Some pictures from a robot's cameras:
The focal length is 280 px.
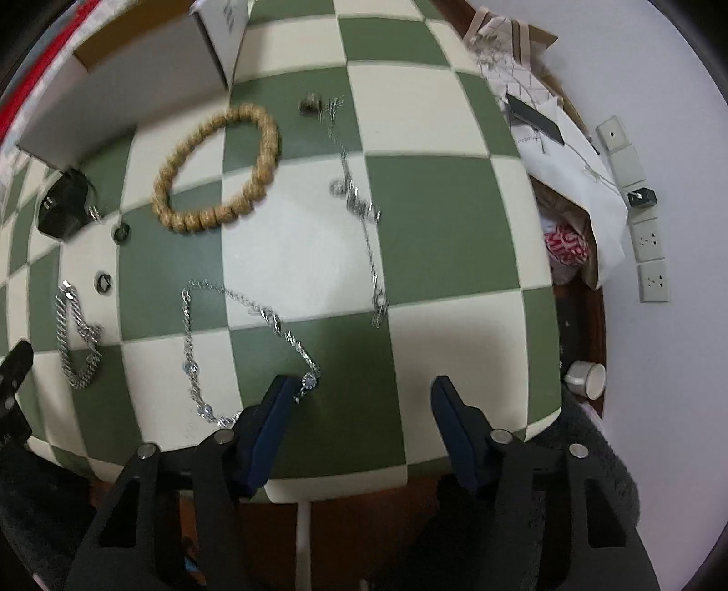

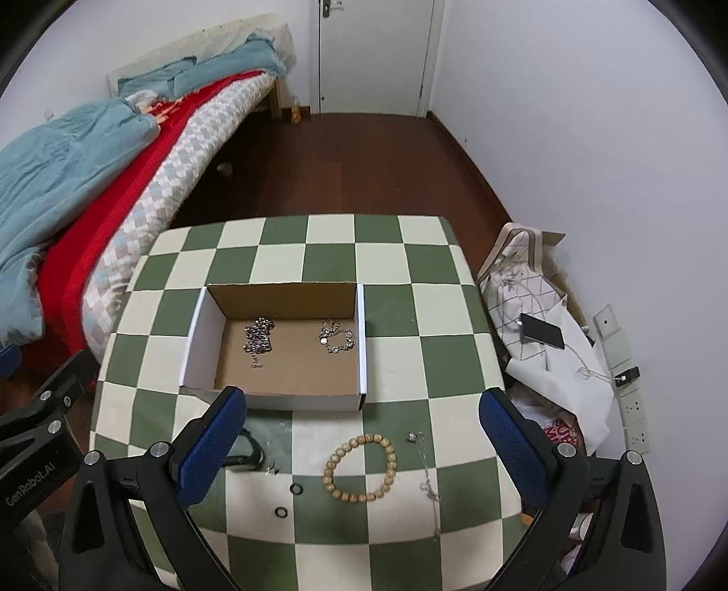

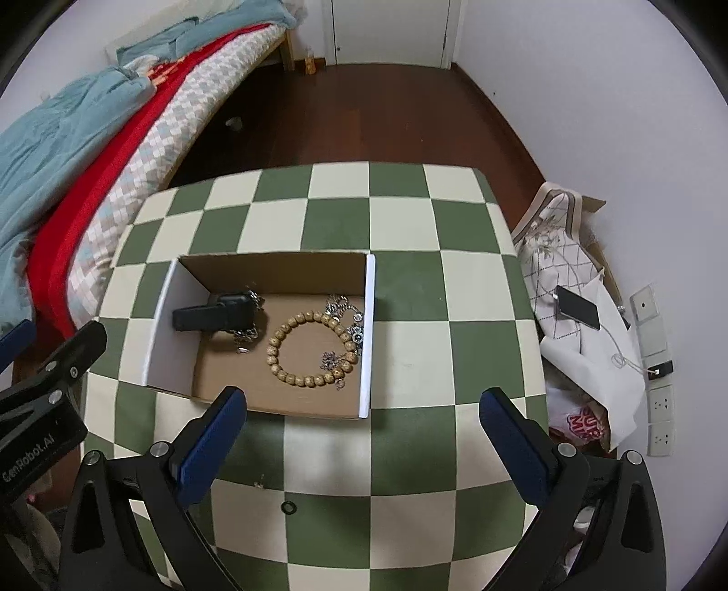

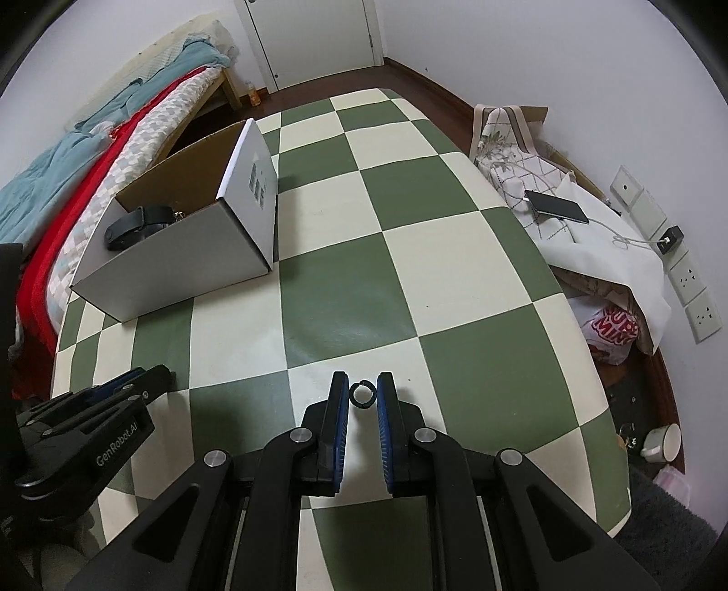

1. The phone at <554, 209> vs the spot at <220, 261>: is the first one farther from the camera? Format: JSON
{"value": true}
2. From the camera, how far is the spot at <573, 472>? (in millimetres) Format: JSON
{"value_mm": 98}
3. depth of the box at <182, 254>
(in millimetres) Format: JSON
{"value_mm": 148}
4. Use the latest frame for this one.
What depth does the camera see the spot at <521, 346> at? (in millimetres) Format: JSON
{"value_mm": 137}
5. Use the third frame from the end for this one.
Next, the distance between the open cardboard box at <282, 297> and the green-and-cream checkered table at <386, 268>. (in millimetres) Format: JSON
{"value_mm": 158}
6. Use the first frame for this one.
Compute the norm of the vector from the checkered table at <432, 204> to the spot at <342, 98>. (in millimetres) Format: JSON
{"value_mm": 83}
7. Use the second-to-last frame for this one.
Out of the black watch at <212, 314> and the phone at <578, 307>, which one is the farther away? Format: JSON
{"value": "phone"}
